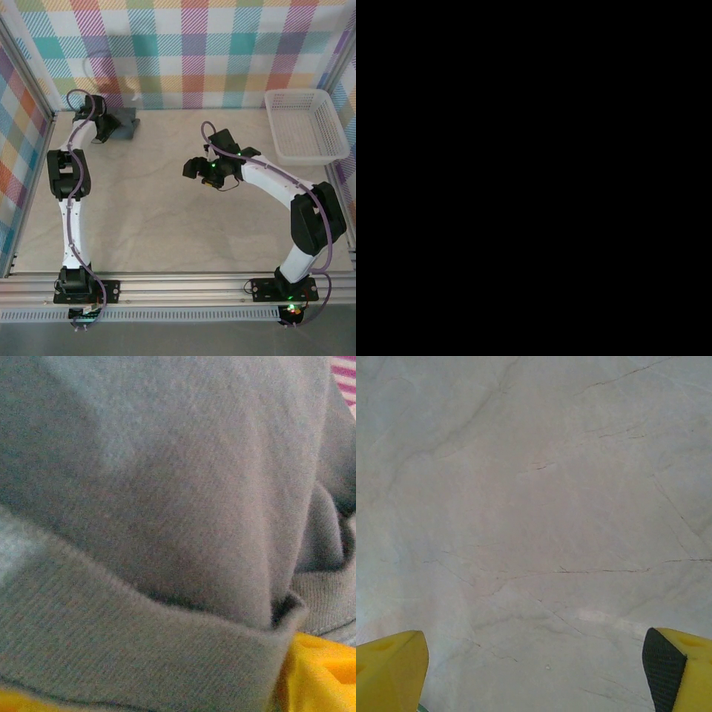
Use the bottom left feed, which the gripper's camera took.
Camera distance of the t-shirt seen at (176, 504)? ~0.061 metres.
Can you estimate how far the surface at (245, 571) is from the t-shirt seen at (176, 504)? ~0.022 metres.
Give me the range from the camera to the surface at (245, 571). ~0.066 metres.
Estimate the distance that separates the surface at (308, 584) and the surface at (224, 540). ~0.034 metres.
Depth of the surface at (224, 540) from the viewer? ~0.065 metres.
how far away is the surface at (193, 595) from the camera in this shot ~0.064 metres.
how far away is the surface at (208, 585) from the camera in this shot ~0.064 metres.
